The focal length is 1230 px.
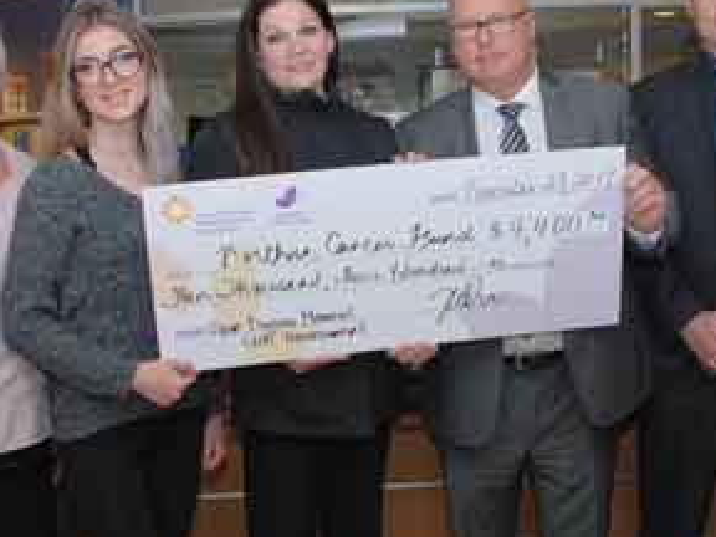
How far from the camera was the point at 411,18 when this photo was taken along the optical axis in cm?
937

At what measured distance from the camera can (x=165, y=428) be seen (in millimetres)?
2364

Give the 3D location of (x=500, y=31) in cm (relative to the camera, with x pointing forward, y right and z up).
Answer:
(245, 28, 46)

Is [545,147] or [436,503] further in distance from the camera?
[436,503]

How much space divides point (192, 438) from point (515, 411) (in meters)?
0.68

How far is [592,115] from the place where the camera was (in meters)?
2.55

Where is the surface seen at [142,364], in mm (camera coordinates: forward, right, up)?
(2206, -383, -171)

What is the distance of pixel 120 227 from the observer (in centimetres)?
222

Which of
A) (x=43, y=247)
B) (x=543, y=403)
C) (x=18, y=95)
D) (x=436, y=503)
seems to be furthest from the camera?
(x=18, y=95)

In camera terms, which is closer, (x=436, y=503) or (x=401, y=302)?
(x=401, y=302)

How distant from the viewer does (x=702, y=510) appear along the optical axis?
2682mm

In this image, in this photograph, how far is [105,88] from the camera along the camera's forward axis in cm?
225

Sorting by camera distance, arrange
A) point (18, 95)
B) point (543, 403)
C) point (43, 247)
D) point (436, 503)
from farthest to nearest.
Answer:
point (18, 95), point (436, 503), point (543, 403), point (43, 247)

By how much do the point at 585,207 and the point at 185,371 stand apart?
82 centimetres

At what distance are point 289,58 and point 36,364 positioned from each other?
0.74m

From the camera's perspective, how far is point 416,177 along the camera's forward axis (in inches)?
90.6

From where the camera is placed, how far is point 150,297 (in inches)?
90.0

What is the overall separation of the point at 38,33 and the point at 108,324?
10.9 meters

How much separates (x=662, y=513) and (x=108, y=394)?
128 centimetres

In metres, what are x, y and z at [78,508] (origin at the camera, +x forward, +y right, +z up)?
(2.27, -0.52, -0.44)

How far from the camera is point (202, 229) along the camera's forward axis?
2.21 meters

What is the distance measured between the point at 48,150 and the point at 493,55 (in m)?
0.88
